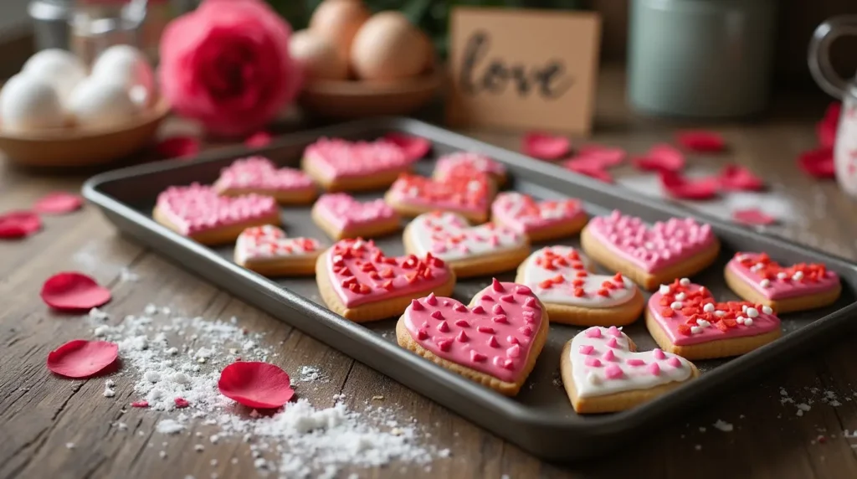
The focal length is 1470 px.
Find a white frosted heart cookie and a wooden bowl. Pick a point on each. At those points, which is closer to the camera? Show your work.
White frosted heart cookie: at (618, 371), depth ~ 62.9 cm
Wooden bowl: at (368, 96), depth ~ 93.8 cm
Comparison: 62.9 < 93.8
Closer: white frosted heart cookie
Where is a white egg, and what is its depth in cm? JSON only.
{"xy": [101, 103], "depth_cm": 87.0}
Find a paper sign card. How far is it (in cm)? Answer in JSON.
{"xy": [524, 69], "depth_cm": 94.7}
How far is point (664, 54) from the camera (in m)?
0.95
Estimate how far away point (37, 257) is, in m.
0.77
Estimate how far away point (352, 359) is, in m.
0.68
